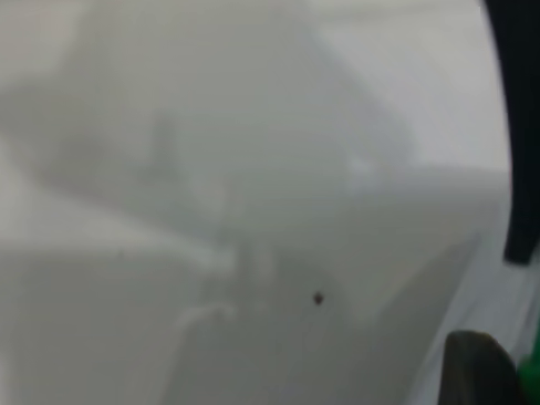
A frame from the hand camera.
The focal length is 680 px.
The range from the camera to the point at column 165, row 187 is 26 cm.
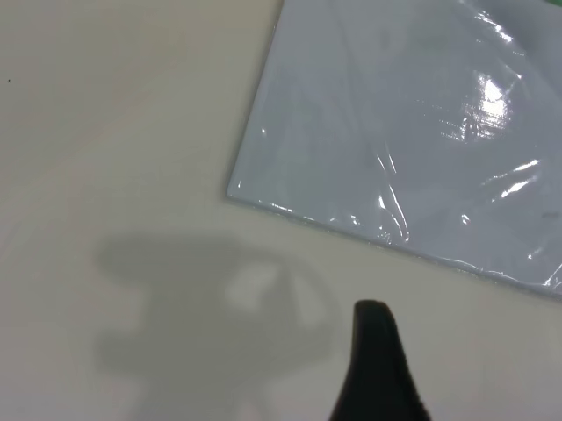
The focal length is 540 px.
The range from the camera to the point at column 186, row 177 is 39 cm.
